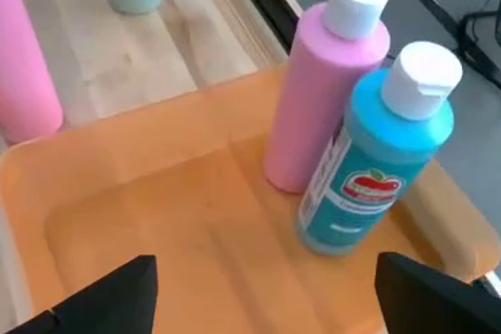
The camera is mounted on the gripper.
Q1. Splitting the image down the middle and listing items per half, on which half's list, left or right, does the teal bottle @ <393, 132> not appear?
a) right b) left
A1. b

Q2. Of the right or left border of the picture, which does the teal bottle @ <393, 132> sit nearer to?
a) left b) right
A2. b

